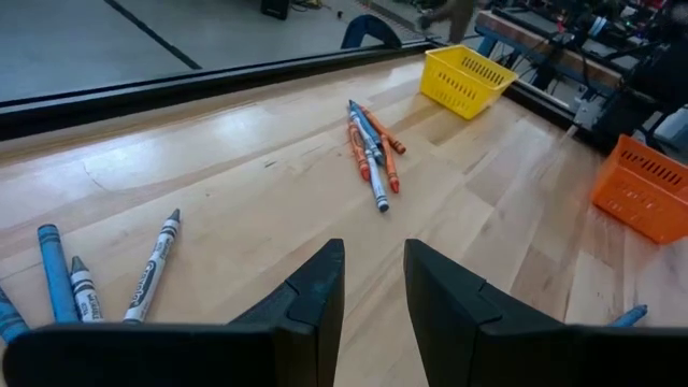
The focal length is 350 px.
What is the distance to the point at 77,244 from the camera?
19.2 centimetres

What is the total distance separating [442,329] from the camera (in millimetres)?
74

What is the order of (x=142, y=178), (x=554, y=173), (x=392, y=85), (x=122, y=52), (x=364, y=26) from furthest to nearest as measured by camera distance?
(x=122, y=52) > (x=364, y=26) > (x=392, y=85) > (x=554, y=173) > (x=142, y=178)

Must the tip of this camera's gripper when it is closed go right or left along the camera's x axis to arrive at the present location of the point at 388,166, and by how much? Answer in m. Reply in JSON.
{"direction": "right", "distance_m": 0.031}

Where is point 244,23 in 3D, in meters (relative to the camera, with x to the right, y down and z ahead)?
(-0.860, -1.466, 2.926)

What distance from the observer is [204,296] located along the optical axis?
0.193 meters

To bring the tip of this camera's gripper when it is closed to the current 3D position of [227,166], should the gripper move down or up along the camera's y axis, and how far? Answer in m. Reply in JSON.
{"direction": "up", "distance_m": 0.043}

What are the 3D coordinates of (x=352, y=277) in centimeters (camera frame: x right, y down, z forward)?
(0.4, 5.4, 23.3)

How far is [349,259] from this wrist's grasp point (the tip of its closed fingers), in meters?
0.137

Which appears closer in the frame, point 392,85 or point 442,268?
point 442,268

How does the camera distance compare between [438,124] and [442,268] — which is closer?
[442,268]

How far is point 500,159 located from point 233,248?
35.5 centimetres

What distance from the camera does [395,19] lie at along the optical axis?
4.427 metres

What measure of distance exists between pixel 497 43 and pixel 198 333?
190.2 cm

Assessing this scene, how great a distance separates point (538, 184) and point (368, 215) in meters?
0.258

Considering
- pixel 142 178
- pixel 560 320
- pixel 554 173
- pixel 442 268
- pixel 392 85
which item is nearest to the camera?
pixel 442 268

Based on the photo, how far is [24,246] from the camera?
0.597 ft

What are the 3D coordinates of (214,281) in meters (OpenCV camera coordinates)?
(-0.076, 0.049, 0.201)

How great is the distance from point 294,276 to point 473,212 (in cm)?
29.2

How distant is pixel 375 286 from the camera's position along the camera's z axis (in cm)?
23.4

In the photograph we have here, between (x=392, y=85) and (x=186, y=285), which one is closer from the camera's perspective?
(x=186, y=285)

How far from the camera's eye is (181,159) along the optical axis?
10.47 inches

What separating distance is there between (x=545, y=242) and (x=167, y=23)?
2896 millimetres

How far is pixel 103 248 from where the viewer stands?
0.637 ft

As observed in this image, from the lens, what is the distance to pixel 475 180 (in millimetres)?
384

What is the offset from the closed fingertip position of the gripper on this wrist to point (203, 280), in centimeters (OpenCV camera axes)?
(-9.2, 2.9, 9.0)

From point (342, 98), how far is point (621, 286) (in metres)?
0.350
